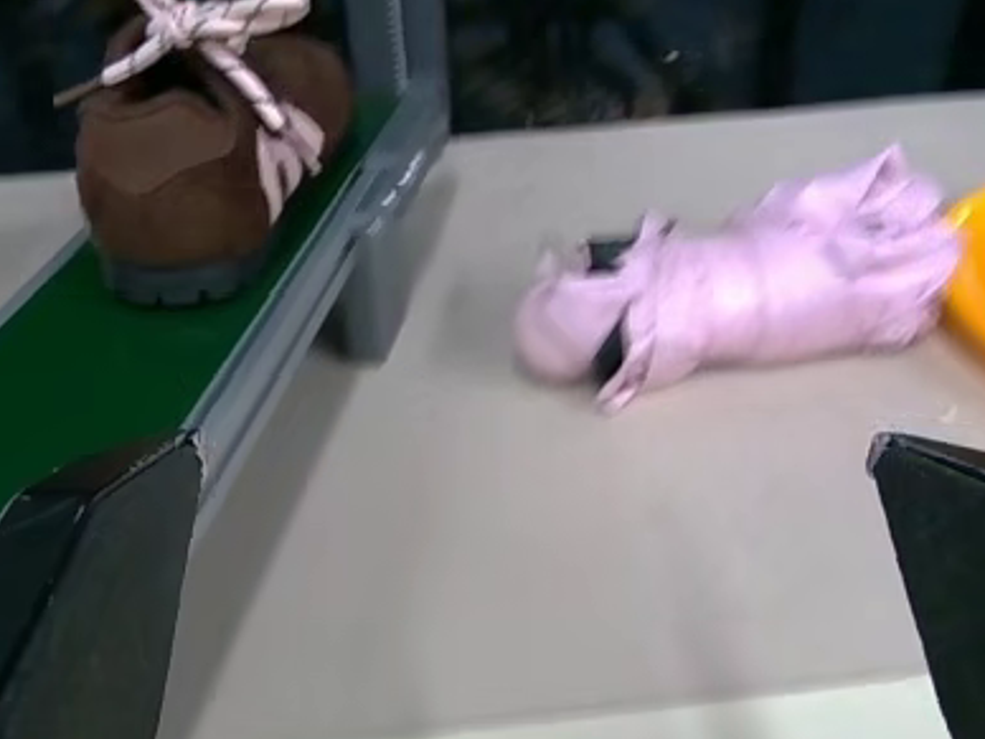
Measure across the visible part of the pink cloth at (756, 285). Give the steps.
True size ≈ 16.3 cm
Endpoints: (518, 351), (954, 231)
Apparent size = √((954 − 518)² + (351 − 231)²) = 452 px
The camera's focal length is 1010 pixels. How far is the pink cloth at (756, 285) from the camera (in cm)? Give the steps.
Depth = focal length × true size / apparent size = 1010 × 16.3 / 452 = 36.4 cm
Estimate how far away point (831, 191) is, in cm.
37.8
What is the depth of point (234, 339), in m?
0.286
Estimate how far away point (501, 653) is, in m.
0.279
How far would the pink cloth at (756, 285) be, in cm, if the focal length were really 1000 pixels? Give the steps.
Depth = focal length × true size / apparent size = 1000 × 16.3 / 452 = 36.1 cm
